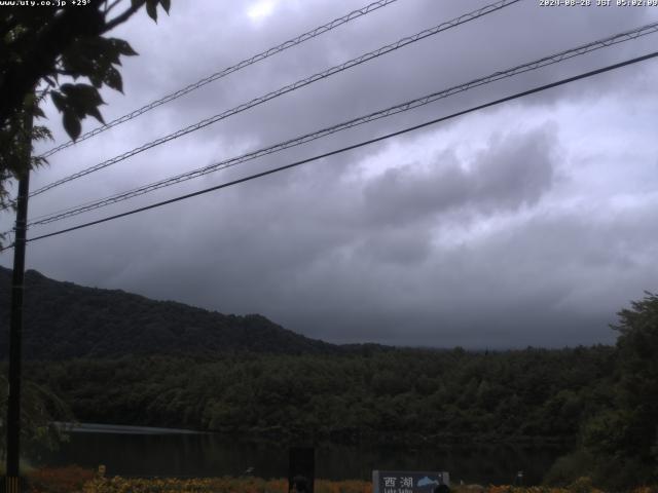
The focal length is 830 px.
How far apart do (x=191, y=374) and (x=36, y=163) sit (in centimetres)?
4068

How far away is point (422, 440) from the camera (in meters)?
43.5

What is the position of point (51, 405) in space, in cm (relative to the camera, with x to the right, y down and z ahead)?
(-674, 386, 2016)

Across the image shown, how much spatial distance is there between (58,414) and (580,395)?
36.3m

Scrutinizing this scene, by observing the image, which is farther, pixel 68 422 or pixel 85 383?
pixel 85 383

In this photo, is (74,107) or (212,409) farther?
(212,409)

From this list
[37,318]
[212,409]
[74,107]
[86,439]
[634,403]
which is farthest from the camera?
[37,318]

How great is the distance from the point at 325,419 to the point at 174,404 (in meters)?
8.78

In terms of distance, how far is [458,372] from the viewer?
5356cm

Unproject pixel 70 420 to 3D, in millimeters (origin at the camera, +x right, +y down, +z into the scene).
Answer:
(-5898, 3975, 18906)

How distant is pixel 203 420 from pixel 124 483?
106 ft

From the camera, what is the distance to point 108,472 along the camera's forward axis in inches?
1033

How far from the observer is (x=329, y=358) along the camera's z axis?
218 ft

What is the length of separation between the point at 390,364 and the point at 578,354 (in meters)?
12.9

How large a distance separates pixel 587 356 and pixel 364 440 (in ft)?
64.4

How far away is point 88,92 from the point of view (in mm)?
3375

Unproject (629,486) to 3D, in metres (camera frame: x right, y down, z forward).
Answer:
(9.38, 7.48, 25.84)

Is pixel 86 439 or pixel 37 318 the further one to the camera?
pixel 37 318

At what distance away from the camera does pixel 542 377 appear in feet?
168

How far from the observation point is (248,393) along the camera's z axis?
157ft

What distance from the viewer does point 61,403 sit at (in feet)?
61.9

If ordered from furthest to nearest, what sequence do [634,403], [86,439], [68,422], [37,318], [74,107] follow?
[37,318]
[86,439]
[634,403]
[68,422]
[74,107]

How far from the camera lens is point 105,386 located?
48.7m
